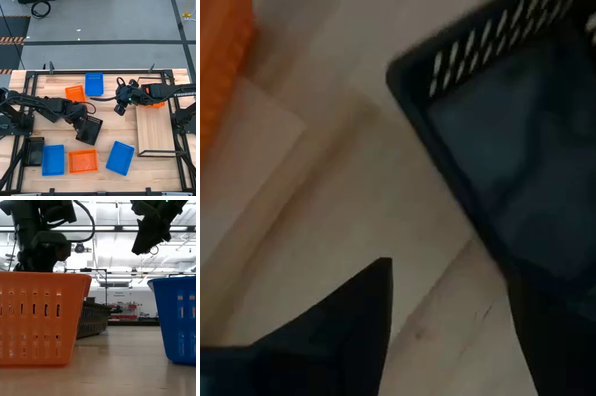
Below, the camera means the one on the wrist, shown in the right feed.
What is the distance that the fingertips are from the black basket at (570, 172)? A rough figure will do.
Close to 11 centimetres.
